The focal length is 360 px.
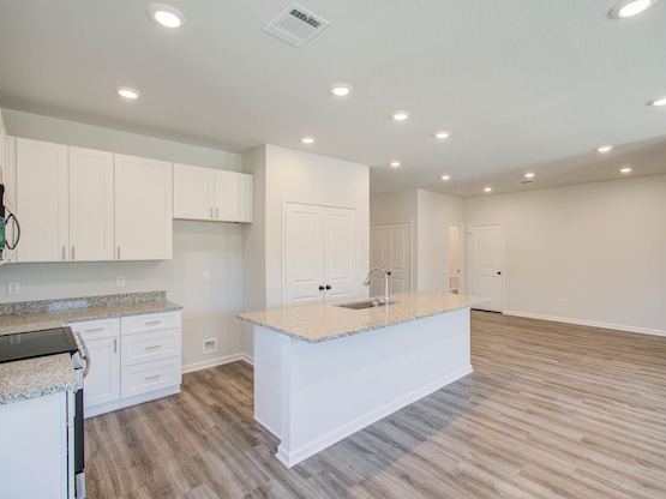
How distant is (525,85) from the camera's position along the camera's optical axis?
261cm

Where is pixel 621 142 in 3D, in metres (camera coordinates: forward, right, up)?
(3.95, 3.22, 1.20)

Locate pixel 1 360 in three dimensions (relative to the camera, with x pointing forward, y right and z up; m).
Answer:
(1.79, -1.64, -0.55)

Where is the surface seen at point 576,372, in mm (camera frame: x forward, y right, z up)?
(4084, 2807, -1416)

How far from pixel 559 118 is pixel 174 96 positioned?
3348 millimetres

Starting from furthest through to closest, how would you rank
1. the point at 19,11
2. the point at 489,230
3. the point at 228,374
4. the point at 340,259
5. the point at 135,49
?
the point at 489,230
the point at 340,259
the point at 228,374
the point at 135,49
the point at 19,11

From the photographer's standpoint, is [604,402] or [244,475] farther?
[604,402]

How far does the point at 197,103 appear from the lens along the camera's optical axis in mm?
2973

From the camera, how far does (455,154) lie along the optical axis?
4.51 meters

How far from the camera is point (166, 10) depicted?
1812 millimetres

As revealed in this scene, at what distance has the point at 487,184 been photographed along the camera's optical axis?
6.55m

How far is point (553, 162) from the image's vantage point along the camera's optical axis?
489 centimetres

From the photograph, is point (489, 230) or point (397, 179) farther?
point (489, 230)

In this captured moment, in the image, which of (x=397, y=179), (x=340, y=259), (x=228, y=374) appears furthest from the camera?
(x=397, y=179)

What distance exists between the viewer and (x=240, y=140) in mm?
3973

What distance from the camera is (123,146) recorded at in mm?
3704

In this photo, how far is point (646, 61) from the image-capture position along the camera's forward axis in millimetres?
2247

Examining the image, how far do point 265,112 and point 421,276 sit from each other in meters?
4.87

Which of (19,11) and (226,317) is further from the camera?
(226,317)

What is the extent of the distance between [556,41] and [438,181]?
4331mm

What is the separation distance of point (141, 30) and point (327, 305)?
2.48 m

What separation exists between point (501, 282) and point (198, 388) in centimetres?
645

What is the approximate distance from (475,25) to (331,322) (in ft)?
6.79
